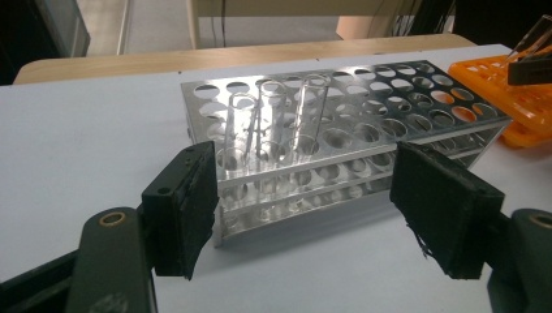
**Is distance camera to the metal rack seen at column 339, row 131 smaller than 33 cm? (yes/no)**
Yes

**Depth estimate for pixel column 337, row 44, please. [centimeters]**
51.8 cm

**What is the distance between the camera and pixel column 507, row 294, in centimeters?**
6.2 cm

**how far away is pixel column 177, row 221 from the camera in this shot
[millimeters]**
69 mm

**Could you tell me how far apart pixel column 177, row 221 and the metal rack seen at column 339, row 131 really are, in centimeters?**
14.3 cm

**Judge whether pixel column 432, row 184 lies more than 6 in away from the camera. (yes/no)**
No

